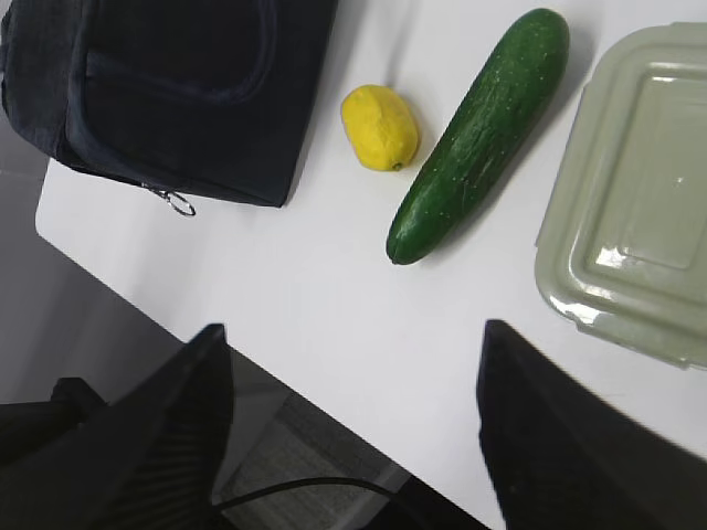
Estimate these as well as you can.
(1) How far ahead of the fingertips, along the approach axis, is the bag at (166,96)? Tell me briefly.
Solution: 25 cm more.
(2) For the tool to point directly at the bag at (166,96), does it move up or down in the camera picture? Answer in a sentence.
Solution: Go up.
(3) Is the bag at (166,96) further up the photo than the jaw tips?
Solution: Yes.
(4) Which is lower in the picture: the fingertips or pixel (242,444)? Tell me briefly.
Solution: Pixel (242,444) is lower in the picture.
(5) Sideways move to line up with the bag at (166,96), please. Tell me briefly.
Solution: Best guess: 11 cm to the left.
